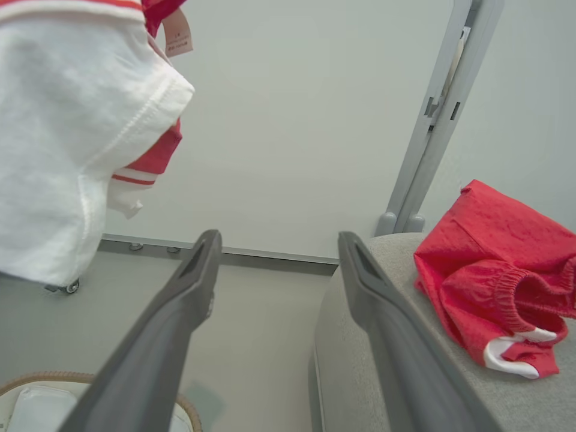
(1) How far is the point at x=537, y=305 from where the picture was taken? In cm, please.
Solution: 25.5 cm
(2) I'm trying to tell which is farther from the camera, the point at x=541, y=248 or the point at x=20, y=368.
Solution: the point at x=20, y=368
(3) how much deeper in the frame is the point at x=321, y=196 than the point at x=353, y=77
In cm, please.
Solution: 12.9 cm
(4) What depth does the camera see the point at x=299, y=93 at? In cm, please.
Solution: 58.7 cm
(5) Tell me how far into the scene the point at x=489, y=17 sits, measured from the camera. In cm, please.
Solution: 52.6 cm
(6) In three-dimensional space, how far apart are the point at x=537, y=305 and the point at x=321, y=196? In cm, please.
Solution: 48.3 cm
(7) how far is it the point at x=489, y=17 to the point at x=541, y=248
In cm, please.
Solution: 47.6 cm
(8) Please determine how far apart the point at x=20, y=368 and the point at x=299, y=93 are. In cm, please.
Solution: 75.7 cm
